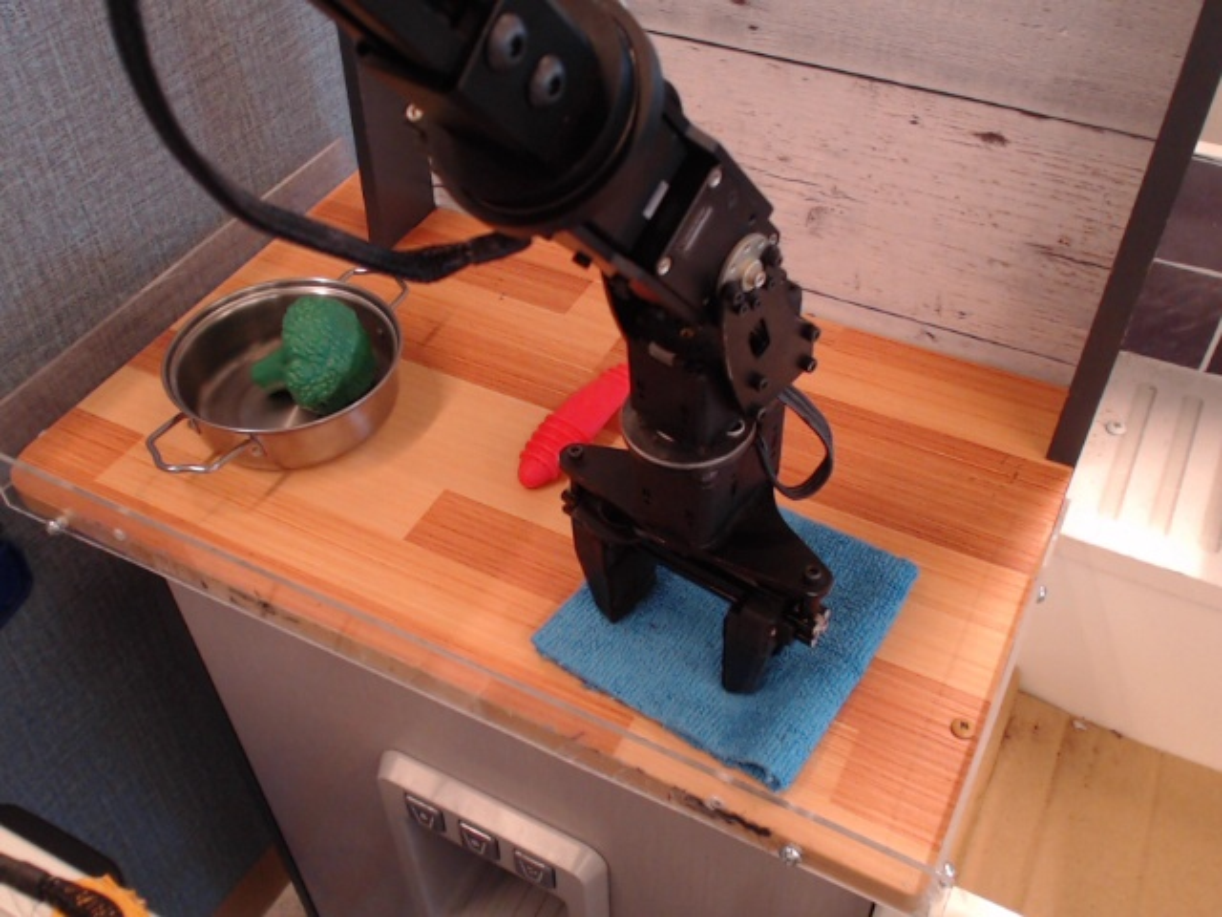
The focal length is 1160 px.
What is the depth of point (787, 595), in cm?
36.5
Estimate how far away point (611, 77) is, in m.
0.21
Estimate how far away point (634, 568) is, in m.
0.43
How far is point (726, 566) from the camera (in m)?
0.36
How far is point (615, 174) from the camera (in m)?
0.22
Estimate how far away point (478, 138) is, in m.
0.22
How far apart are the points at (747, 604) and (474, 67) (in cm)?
22.3
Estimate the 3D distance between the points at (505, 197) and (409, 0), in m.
0.05
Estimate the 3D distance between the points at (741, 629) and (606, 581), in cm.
6.2
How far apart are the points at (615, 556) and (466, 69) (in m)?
0.24
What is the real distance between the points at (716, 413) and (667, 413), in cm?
1.4
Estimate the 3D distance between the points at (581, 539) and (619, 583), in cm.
3.4
